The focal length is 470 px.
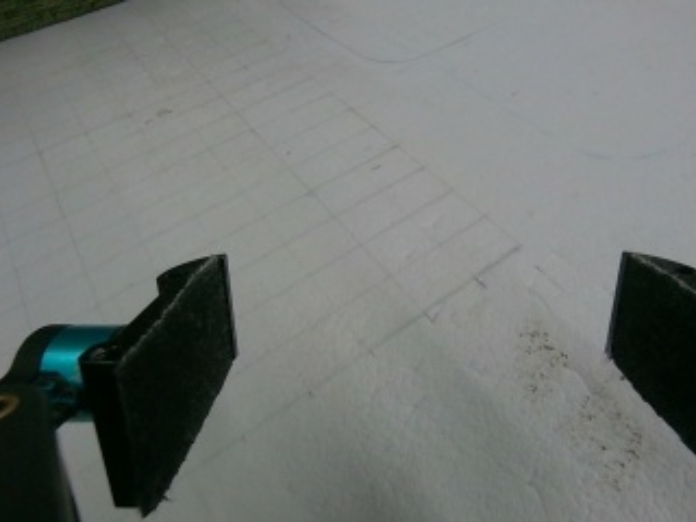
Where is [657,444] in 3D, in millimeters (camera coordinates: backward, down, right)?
(-128, 52, 88)

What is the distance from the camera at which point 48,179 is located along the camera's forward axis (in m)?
0.234

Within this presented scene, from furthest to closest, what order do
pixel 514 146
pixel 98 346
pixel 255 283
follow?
pixel 514 146
pixel 255 283
pixel 98 346

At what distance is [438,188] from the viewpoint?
0.201 meters

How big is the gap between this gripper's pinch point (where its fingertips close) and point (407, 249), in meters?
0.072

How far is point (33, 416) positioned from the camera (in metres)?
0.057

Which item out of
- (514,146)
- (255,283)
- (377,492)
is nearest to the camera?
(377,492)

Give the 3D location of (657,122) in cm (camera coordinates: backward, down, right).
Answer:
(-21.2, -6.5, 14.5)

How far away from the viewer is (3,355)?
0.567 ft

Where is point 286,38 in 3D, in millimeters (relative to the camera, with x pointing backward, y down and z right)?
(-298, -140, -38)

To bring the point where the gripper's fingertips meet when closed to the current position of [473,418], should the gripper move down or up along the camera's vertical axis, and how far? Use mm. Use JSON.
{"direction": "down", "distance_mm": 41}

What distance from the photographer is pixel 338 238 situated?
19.0cm

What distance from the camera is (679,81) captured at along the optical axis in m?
0.229

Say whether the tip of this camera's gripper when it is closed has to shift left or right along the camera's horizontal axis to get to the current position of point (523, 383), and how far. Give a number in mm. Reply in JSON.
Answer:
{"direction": "right", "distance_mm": 40}

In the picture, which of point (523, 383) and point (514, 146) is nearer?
point (523, 383)

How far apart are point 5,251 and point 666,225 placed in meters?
0.270

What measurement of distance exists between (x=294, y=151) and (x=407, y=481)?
154 millimetres

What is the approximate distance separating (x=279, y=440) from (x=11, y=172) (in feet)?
0.658

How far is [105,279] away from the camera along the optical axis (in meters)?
0.190

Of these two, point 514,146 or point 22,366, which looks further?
point 514,146

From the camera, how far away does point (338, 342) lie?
0.527 ft

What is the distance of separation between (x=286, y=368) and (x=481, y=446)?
0.066 metres

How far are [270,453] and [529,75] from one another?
0.223 meters

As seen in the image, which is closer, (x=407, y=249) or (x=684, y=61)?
(x=407, y=249)

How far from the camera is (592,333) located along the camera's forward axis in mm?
152

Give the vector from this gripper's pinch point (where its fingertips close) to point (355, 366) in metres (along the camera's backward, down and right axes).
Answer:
(-0.042, 0.028, -0.012)

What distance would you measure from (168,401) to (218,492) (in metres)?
0.076
